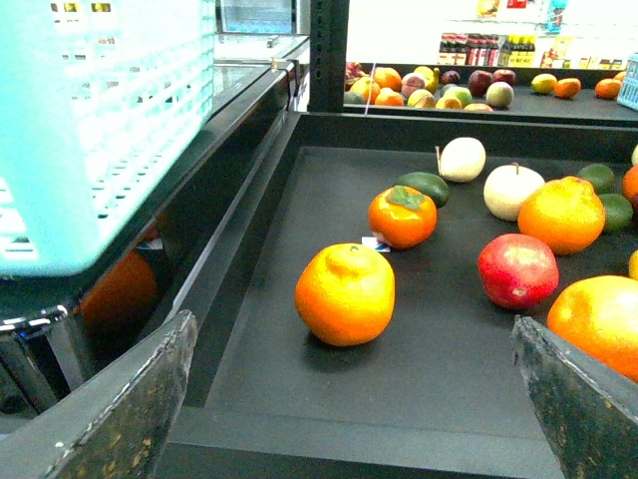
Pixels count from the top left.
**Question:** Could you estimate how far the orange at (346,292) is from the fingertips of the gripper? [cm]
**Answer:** 26.8 centimetres

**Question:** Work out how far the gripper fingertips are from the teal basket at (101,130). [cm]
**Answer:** 19.1 centimetres

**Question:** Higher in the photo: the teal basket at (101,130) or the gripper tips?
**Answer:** the teal basket at (101,130)

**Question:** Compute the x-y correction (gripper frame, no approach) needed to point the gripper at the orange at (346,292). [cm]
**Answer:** 1.7 centimetres right, 15.3 centimetres down

